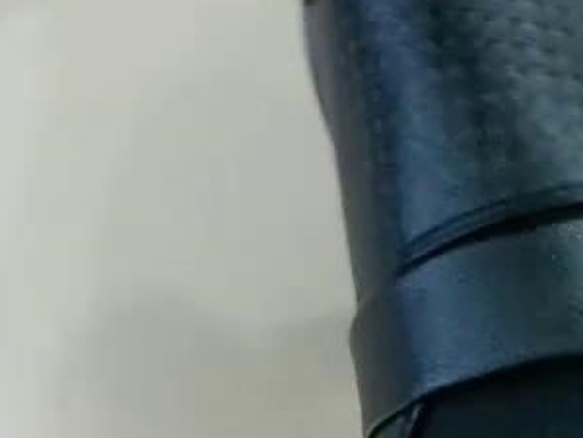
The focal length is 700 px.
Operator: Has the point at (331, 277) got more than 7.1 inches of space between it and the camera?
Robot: Yes
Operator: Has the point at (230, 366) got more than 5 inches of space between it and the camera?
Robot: Yes
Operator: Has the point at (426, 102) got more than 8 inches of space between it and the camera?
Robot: No
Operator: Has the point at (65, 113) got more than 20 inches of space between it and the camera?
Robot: No
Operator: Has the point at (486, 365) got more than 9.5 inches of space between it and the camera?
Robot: No
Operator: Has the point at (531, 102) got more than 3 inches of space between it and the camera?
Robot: Yes
